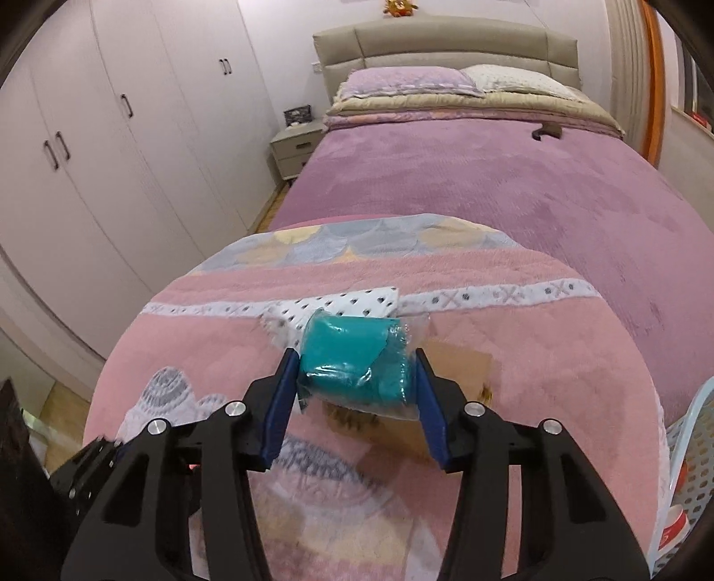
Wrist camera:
Kindly provide the distance between the spot at pixel <574, 367> and the spot at pixel <432, 506>. Answer in millimeters. Digits only.
123
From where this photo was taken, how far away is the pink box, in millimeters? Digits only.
No pink box in view
Can you see the brown package?
Yes
